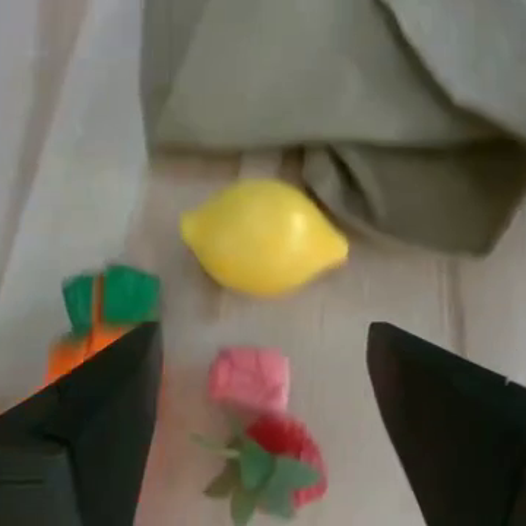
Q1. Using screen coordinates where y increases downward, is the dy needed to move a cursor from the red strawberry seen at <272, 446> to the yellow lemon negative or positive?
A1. negative

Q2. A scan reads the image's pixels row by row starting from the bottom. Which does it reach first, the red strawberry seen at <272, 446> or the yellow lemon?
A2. the red strawberry

